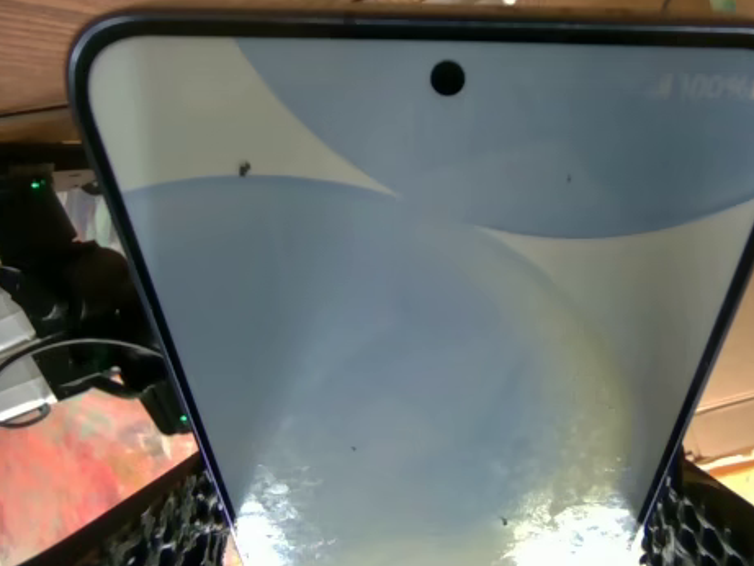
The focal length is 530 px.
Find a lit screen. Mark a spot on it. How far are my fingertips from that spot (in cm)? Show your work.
Where the fingertips would meet: at (444, 478), depth ≈ 9.5 cm
Lit screen: at (448, 323), depth ≈ 7.0 cm
Forward = object depth − fingertip depth = 7.0 − 9.5 = -2.5 cm
Right of the fingertips ≈ 0.1 cm
Down from the fingertips ≈ -2.9 cm
Straight-line distance = √(forward² + right² + down²) = √((-2.5)² + 0.1² + (-2.9)²) = 3.8 cm
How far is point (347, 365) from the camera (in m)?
0.074
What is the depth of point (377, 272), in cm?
6.6
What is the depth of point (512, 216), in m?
0.062
